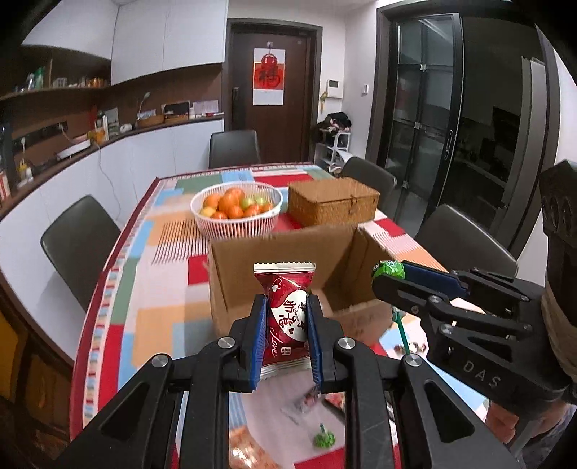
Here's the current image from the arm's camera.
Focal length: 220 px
How far off is the point at (312, 117) from whoever took this picture? Answer in inches. 79.8 inches
Can you see the red candy wrapper? True or false? true
